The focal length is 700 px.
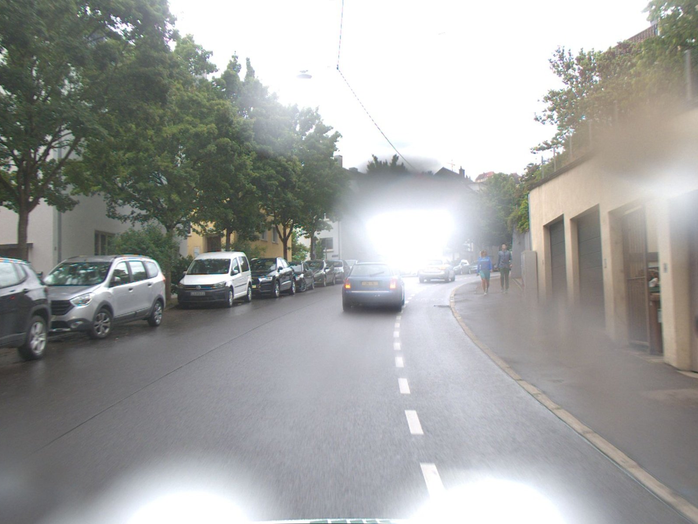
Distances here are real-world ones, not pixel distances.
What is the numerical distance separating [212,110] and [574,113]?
2376 centimetres

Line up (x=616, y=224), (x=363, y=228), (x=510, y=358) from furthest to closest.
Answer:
(x=363, y=228) > (x=616, y=224) > (x=510, y=358)

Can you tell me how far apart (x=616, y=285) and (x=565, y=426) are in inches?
260

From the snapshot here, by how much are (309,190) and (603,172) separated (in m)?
27.8

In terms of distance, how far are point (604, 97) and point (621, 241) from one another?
1071 inches

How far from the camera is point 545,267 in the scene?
18.9 meters

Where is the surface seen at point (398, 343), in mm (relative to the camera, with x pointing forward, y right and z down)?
(12994, 909, 1432)

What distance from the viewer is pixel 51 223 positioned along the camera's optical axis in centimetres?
2463

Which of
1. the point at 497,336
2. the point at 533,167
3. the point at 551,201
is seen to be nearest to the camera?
the point at 497,336

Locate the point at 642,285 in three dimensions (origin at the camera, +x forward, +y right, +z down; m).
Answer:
(11.89, 4.88, 0.37)

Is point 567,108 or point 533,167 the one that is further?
point 533,167

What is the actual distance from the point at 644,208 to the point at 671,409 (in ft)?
17.0

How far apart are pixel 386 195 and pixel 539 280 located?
44.5 metres

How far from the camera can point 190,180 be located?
23.6 metres

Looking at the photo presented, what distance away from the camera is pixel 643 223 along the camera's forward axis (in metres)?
12.7

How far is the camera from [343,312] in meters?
19.9

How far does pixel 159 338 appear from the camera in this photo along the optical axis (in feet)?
45.0

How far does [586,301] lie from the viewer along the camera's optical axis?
15.0m

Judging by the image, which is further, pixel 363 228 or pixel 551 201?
pixel 363 228

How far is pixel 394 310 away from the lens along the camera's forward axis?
20.1 metres

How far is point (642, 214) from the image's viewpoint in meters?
11.7

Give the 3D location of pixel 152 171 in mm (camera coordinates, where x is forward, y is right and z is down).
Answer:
(23617, -6648, -2910)

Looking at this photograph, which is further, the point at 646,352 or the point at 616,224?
the point at 616,224
